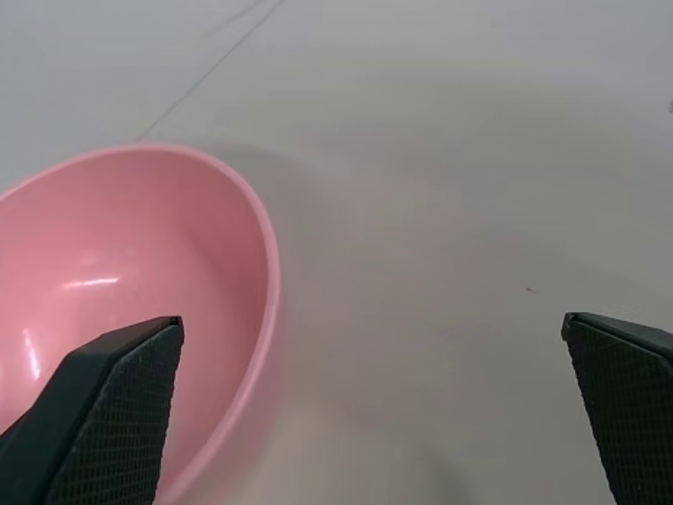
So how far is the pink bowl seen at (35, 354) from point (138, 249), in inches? 2.1
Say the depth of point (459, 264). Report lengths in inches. 7.6
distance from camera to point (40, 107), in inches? 12.1
